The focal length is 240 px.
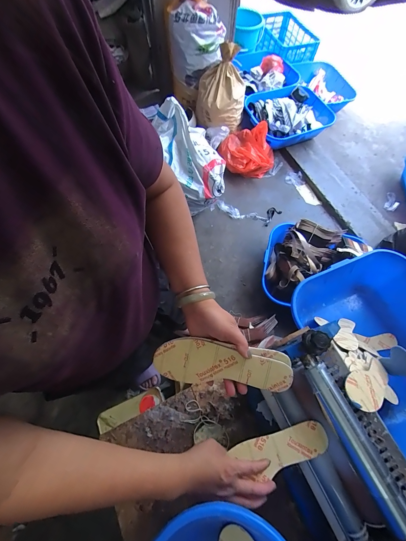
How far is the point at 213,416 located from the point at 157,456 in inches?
9.22

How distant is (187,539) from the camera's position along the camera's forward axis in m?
0.45

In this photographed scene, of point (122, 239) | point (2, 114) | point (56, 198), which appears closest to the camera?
point (2, 114)

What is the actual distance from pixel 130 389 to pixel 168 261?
1052 millimetres

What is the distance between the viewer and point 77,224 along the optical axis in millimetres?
200

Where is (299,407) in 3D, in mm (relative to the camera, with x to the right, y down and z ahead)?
(197, 278, 484)

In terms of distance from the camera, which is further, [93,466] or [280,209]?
[280,209]

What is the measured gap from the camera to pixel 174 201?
1.290 ft

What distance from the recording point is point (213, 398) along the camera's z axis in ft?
1.97

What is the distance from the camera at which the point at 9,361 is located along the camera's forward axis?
0.19 meters

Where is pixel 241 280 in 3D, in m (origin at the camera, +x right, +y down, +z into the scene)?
(0.240, 0.061, 1.452)

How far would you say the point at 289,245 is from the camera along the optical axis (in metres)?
1.28

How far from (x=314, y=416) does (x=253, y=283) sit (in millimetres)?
988

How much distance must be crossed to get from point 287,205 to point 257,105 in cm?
84.7

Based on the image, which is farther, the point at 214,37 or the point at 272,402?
the point at 214,37

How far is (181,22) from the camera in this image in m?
1.50

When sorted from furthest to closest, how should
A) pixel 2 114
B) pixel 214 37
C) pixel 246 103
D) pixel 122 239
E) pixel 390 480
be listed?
pixel 246 103 → pixel 214 37 → pixel 390 480 → pixel 122 239 → pixel 2 114

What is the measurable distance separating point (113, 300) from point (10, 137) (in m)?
0.16

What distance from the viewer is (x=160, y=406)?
59.2 centimetres

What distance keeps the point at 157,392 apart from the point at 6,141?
3.006 ft

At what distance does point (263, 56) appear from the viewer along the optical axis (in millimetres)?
2120

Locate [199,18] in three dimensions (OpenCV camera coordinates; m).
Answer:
(-0.018, -1.604, 1.501)

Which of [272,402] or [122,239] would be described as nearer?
[122,239]
